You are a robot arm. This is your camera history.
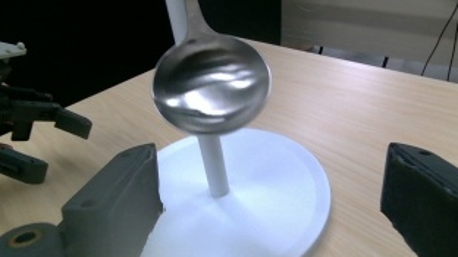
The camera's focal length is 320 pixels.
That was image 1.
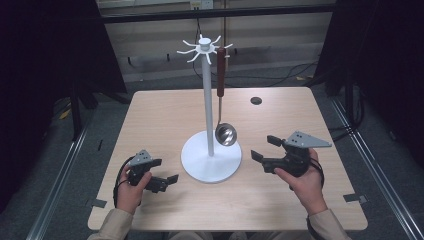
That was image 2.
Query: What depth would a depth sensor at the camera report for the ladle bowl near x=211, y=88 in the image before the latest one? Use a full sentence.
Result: The camera is 18.3 cm from the ladle bowl near x=211, y=88 in the image before the latest one.
